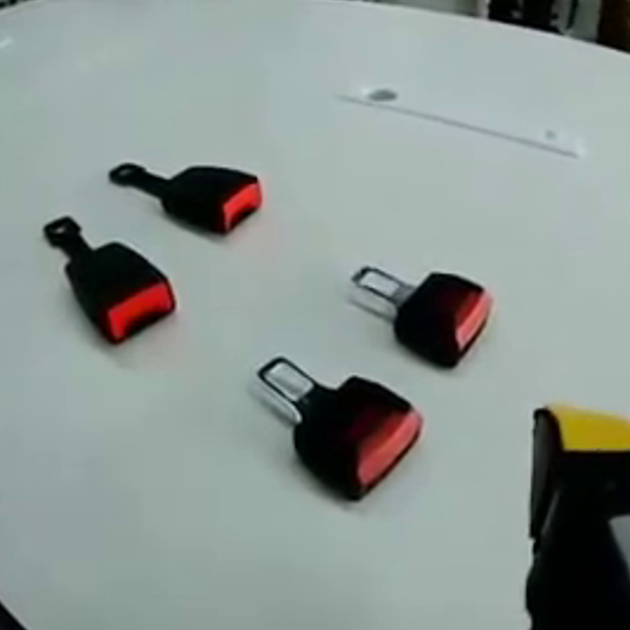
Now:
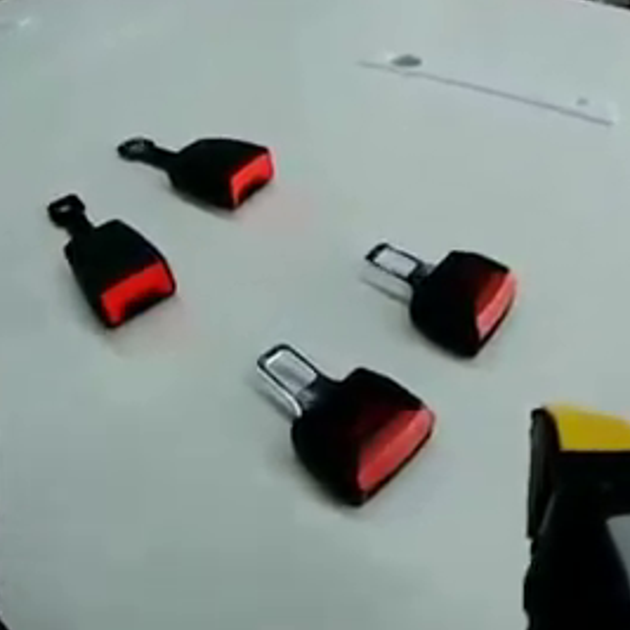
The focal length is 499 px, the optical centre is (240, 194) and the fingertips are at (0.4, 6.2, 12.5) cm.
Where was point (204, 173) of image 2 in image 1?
[196, 200]
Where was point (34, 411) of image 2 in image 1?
[36, 420]
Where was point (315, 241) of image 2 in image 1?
[301, 264]
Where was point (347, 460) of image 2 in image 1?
[347, 459]
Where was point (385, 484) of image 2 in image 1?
[379, 483]
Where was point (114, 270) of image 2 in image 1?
[117, 289]
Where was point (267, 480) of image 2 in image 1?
[268, 480]
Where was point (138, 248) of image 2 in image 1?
[140, 269]
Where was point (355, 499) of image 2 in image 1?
[354, 494]
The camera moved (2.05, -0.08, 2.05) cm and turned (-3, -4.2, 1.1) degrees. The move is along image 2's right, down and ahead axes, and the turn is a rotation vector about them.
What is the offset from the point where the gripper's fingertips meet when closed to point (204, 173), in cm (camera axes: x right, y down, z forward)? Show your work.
In image 1: (196, 200)
Lens distortion: small
Corrected for the turn = (196, 200) rotated by (3, 4.2, -1.1) degrees = (233, 174)
Shift in x = 233 - 204 = 29 px
Pixels from centre = 233 - 240 = -7 px
Depth = (focal length · move right - pixels from centre · move ahead) / shift = (499 · 2.05 - (-7) · 2.05) / 29 = (1022.95 - (-14.35)) / 29 = 1037.3 / 29 = 35.8 cm
Right of the camera = (x - centre x) · depth / focal length = (204 - 240) · 35.8 / 499 = -2.6 cm
Down from the camera = (y - centre y) · depth / focal length = (173 - 194) · 35.8 / 499 = -1.5 cm
Offset = (right, down, depth) - fingertips = (-2.6, -1.5, 35.8) - (0.4, 6.2, 12.5) = (-3.0, -7.7, 23.3) cm
Between the fingers? no
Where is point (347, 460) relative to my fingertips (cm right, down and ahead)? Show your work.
In image 1: (347, 459)
Lens distortion: noticeable, but triangulation still works here
Corrected for the turn = (347, 459) rotated by (3, 4.2, -1.1) degrees = (387, 429)
Shift in x = 387 - 347 = 40 px
Pixels from centre = 387 - 240 = 147 px
Depth = (focal length · move right - pixels from centre · move ahead) / shift = (499 · 2.05 - 147 · 2.05) / 40 = (1022.95 - 301.35) / 40 = 721.6 / 40 = 18.0 cm
Right of the camera ≈ 4.4 cm
Down from the camera ≈ 10.9 cm
Offset = (right, down, depth) - fingertips = (4.4, 10.9, 18.0) - (0.4, 6.2, 12.5) = (4.0, 4.7, 5.5) cm
Between the fingers? no
